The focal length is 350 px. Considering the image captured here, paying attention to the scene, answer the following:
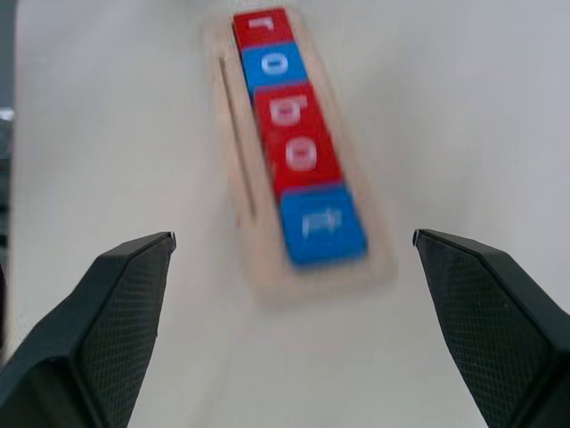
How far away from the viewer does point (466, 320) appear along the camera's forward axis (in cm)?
7.7

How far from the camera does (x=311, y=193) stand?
14.5cm

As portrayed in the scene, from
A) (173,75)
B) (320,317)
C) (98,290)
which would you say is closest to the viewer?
(98,290)

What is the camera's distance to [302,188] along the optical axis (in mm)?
146

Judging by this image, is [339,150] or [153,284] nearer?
[153,284]

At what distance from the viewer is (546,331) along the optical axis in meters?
0.057

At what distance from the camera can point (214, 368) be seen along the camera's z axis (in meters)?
0.133

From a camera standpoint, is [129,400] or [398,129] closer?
[129,400]

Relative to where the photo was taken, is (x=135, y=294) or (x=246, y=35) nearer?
(x=135, y=294)

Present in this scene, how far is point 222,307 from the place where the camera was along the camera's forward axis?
0.141 meters

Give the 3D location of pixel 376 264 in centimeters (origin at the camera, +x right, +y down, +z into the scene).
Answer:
(3.9, 2.1, 14.4)

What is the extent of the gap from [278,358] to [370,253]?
5.5 centimetres

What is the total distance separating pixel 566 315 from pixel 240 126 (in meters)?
0.146

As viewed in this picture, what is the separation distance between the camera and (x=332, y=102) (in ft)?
0.602

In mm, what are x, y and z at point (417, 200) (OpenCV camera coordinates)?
(62, -6, 158)

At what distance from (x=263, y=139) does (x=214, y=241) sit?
5.1 centimetres

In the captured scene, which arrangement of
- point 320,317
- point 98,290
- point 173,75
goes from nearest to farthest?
1. point 98,290
2. point 320,317
3. point 173,75

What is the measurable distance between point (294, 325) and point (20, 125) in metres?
0.183

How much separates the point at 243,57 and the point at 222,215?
89mm

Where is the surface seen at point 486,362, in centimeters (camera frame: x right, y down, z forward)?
(4.1, 3.0, 7.0)

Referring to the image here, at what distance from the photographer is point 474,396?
0.246 ft

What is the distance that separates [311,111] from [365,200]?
0.049 m

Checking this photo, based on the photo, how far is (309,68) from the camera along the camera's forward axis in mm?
194
